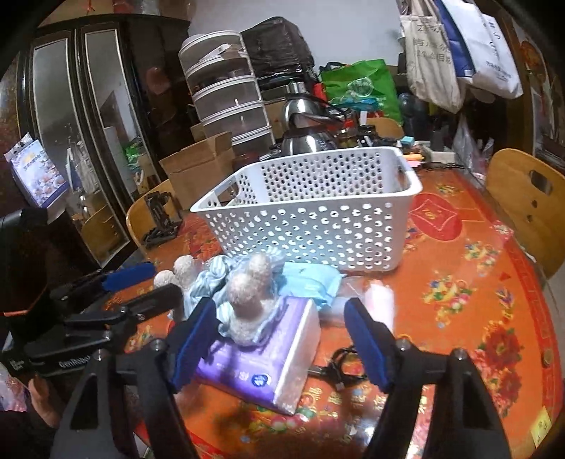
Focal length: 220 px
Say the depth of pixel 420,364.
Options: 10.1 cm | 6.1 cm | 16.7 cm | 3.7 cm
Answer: 6.1 cm
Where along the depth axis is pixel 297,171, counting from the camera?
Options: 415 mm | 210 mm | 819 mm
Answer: 415 mm
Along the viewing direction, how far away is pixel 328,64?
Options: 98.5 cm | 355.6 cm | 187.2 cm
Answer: 98.5 cm
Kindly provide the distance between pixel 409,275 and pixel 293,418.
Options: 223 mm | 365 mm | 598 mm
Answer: 223 mm
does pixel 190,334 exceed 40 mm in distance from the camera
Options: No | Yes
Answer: Yes
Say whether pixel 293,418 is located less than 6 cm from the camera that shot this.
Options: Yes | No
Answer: No
